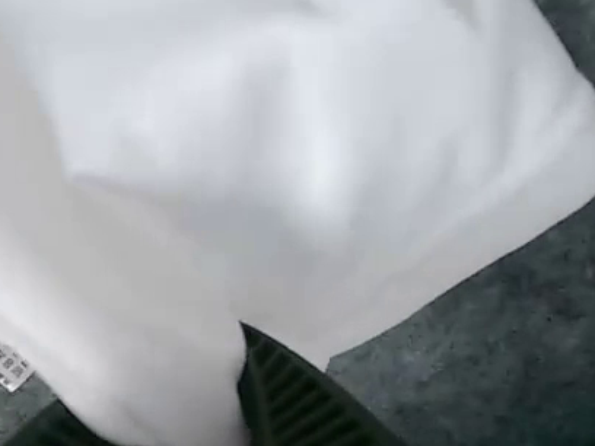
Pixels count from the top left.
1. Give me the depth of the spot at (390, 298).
156 mm
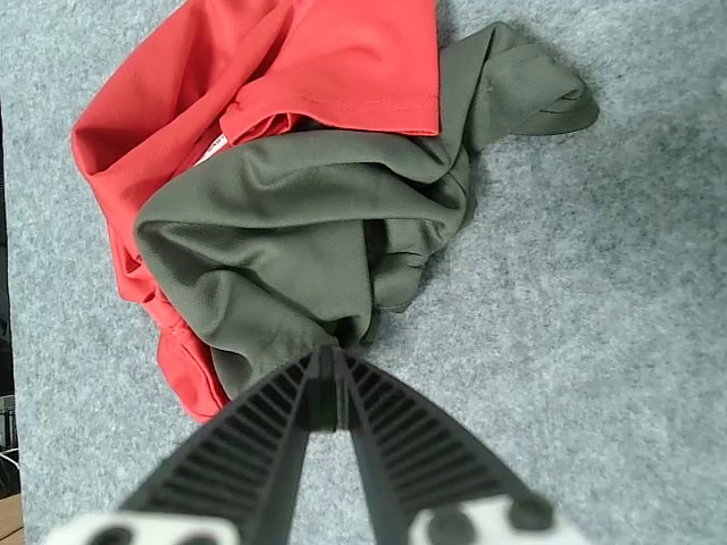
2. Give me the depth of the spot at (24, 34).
403 mm
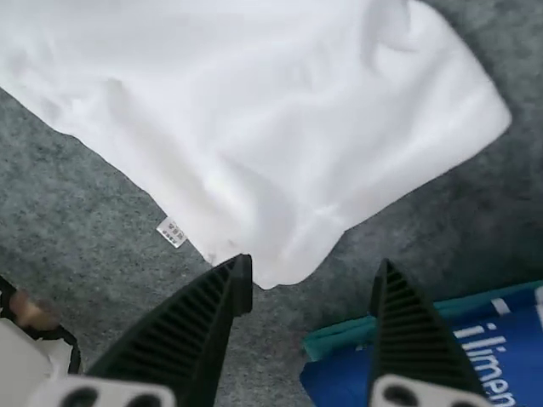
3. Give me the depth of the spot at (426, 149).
162 mm
